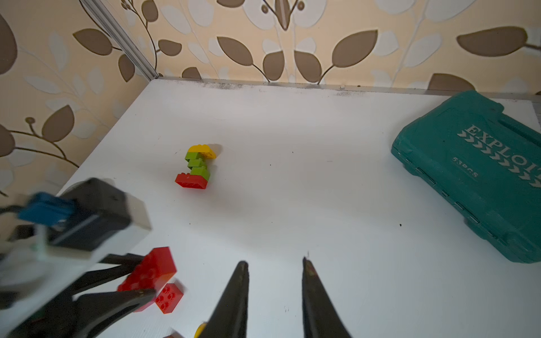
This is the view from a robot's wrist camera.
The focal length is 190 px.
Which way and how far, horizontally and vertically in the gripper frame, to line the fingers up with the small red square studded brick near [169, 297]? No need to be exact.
left 19 cm / down 26 cm

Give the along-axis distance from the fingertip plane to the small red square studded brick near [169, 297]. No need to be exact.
14 cm

